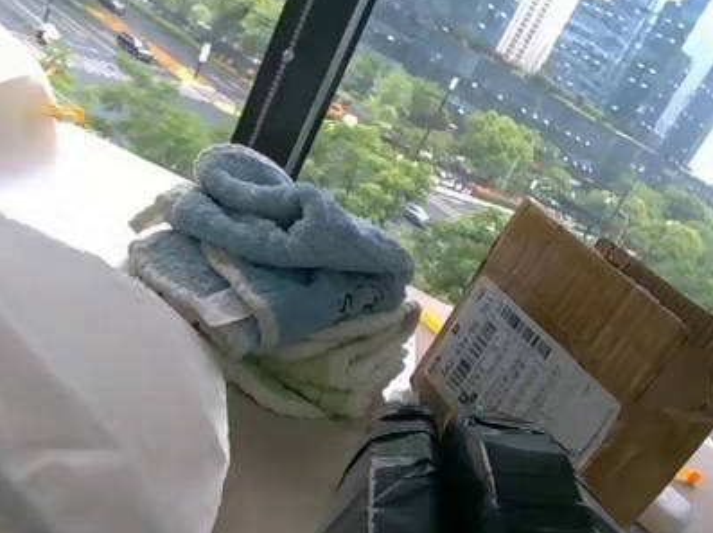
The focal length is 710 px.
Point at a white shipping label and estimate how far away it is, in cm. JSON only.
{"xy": [498, 363], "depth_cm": 40.4}
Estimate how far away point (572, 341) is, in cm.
36.5
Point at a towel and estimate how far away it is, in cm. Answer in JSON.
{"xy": [261, 259], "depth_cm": 35.9}
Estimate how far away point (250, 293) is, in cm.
34.4
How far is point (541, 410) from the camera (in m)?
0.374
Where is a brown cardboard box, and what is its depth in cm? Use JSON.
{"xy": [564, 336], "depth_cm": 37.0}
